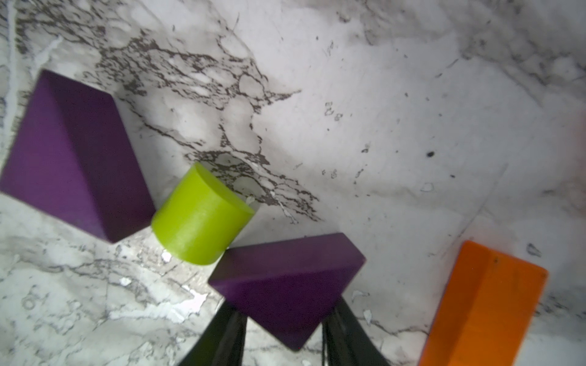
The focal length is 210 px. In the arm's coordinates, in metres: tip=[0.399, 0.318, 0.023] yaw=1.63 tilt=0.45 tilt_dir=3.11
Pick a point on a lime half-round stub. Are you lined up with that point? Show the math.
Lime half-round stub: pixel (202, 216)
Spot straight below the gripper: (287, 295)
Error right in the image ~ -0.035 m
Error up in the image ~ 0.036 m
Image right, in the arm's axes = (cos(yaw), sin(yaw)) = (cos(1.63), sin(1.63)) = (-0.059, 0.998)
Image up, in the arm's axes = (-sin(yaw), cos(yaw)) = (-0.998, -0.059)
Move = error right * image right + error up * image up = -0.035 * (-0.059, 0.998) + 0.036 * (-0.998, -0.059) = (-0.034, -0.037) m
Goal = tip + move = (0.399, 0.318) + (-0.034, -0.037) = (0.365, 0.281) m
Length of the move = sqrt((-0.034)**2 + (-0.037)**2) = 0.050 m
Lined up (within 0.02 m)? 0.050 >= 0.02, so no
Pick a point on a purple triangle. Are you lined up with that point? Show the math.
Purple triangle: pixel (283, 282)
Spot straight below the gripper: (287, 295)
Error right in the image ~ -0.003 m
Error up in the image ~ 0.017 m
Image right, in the arm's axes = (cos(yaw), sin(yaw)) = (cos(1.63), sin(1.63)) = (-0.059, 0.998)
Image up, in the arm's axes = (-sin(yaw), cos(yaw)) = (-0.998, -0.059)
Move = error right * image right + error up * image up = -0.003 * (-0.059, 0.998) + 0.017 * (-0.998, -0.059) = (-0.017, -0.004) m
Goal = tip + move = (0.399, 0.318) + (-0.017, -0.004) = (0.382, 0.314) m
Length of the move = sqrt((-0.017)**2 + (-0.004)**2) = 0.017 m
Lined up (within 0.02 m)? 0.017 < 0.02, so yes
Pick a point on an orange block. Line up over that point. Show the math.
Orange block: pixel (495, 285)
Spot straight below the gripper: (287, 295)
Error right in the image ~ 0.092 m
Error up in the image ~ 0.008 m
Image right, in the arm's axes = (cos(yaw), sin(yaw)) = (cos(1.63), sin(1.63)) = (-0.059, 0.998)
Image up, in the arm's axes = (-sin(yaw), cos(yaw)) = (-0.998, -0.059)
Move = error right * image right + error up * image up = 0.092 * (-0.059, 0.998) + 0.008 * (-0.998, -0.059) = (-0.013, 0.091) m
Goal = tip + move = (0.399, 0.318) + (-0.013, 0.091) = (0.386, 0.409) m
Length of the move = sqrt((-0.013)**2 + 0.091**2) = 0.092 m
Lined up before the move (within 0.02 m)? 0.092 >= 0.02, so no
